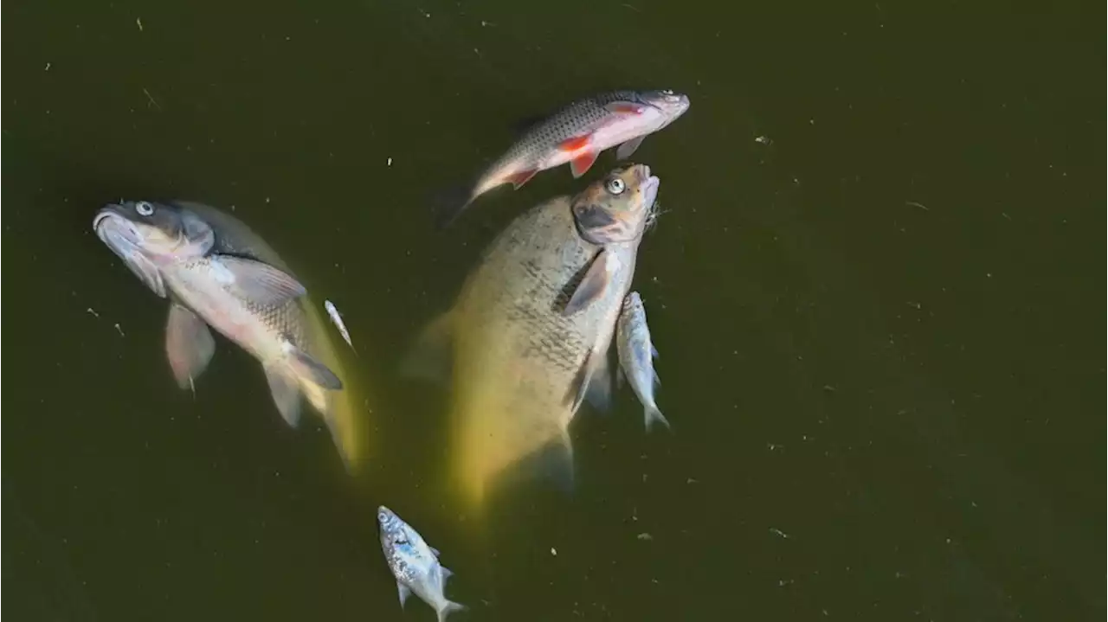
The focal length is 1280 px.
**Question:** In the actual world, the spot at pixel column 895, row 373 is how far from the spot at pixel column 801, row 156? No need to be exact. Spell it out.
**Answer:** One foot

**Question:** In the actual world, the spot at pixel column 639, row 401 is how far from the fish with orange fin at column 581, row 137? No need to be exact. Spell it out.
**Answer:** One foot

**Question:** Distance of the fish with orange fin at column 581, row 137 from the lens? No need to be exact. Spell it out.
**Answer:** Five feet

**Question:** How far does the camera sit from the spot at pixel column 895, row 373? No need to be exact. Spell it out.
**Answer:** Five feet

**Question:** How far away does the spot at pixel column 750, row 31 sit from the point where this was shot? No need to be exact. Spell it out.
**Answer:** Five feet

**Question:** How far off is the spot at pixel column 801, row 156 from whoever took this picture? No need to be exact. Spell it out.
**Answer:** Five feet

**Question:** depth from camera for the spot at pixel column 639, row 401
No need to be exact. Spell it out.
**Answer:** Five feet

